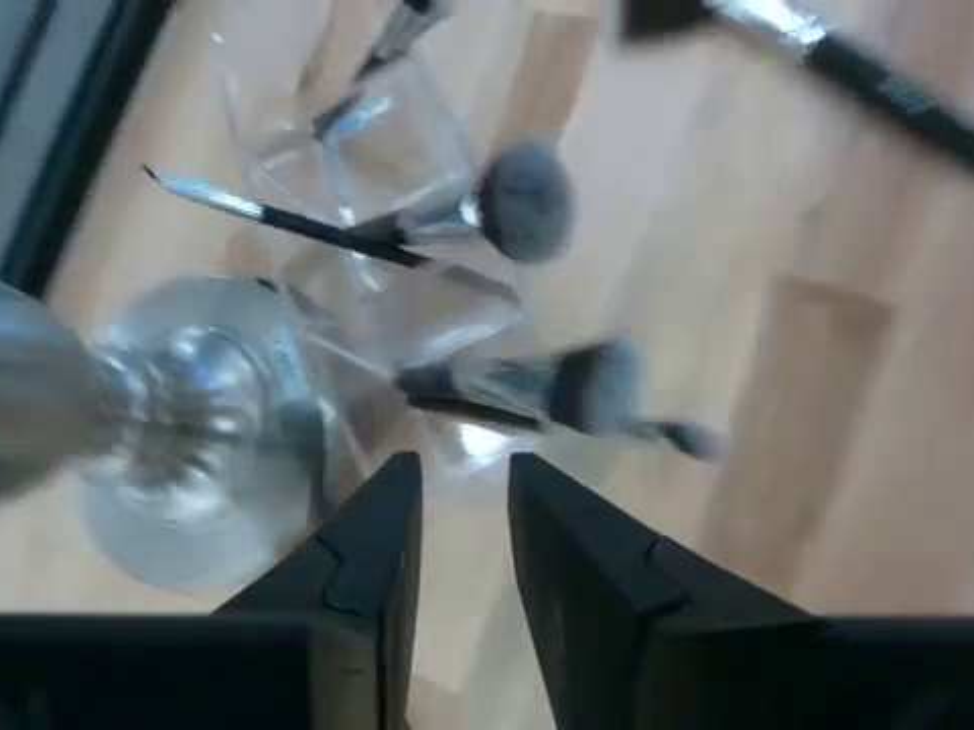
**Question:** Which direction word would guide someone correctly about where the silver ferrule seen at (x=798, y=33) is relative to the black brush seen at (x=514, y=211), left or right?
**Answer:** right

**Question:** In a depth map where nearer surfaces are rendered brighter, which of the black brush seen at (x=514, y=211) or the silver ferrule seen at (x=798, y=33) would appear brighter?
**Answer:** the black brush

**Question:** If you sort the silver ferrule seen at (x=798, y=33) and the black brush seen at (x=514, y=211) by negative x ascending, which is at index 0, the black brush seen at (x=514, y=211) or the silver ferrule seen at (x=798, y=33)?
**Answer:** the silver ferrule

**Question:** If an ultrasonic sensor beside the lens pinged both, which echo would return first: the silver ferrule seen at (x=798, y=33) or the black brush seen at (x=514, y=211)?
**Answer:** the black brush

